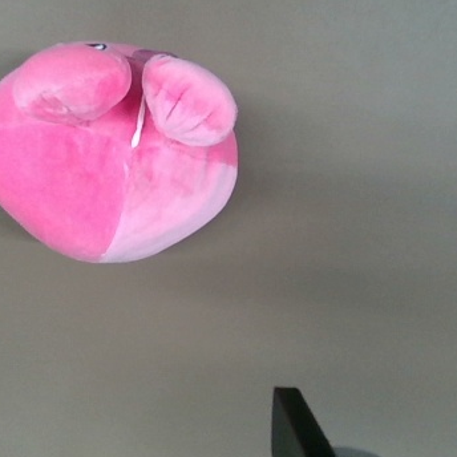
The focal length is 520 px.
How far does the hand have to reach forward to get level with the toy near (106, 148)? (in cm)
13.4
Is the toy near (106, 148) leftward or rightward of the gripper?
left
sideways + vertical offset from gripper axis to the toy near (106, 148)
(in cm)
left 1.8; up 8.1
